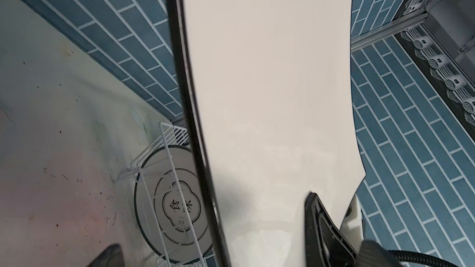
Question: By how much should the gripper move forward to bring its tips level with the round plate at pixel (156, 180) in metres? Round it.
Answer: 0.29 metres.

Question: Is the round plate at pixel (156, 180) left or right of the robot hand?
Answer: Left.

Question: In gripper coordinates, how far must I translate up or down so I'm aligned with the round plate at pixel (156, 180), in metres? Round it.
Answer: Down by 0.23 metres.

